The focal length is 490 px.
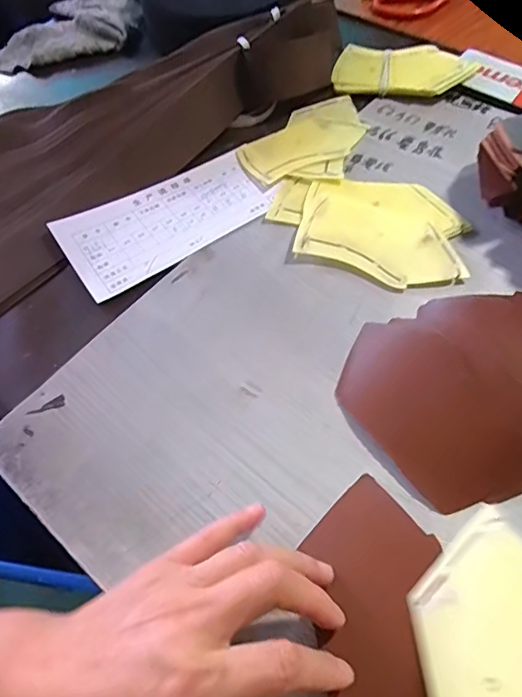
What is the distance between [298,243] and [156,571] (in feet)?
0.87

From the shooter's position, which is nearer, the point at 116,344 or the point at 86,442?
the point at 86,442

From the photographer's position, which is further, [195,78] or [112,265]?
[195,78]

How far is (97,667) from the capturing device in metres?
0.22

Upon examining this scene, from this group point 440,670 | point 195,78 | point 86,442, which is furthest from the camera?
point 195,78

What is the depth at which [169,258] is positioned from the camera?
1.379ft

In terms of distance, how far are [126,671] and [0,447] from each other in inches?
7.30

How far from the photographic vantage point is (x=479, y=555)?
0.26 metres

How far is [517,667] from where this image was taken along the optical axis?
0.758ft

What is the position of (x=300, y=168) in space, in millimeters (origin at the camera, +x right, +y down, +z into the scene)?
(38, -171, 465)

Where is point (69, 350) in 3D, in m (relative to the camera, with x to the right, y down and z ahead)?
(-0.145, 0.001, 0.377)

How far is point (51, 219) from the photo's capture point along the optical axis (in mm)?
435

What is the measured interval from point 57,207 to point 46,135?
0.09m

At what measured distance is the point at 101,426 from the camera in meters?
0.35

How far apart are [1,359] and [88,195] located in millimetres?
168

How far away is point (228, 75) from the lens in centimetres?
48.5

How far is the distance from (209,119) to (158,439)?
1.059ft

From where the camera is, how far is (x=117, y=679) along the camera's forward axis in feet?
0.71

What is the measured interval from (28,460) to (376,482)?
232 millimetres

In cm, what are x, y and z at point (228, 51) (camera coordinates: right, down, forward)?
(-3.1, -29.2, 48.2)

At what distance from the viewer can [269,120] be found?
52.1cm

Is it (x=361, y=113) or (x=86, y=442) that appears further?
(x=361, y=113)

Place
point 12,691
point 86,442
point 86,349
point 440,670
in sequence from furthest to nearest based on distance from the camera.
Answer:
point 86,349, point 86,442, point 440,670, point 12,691
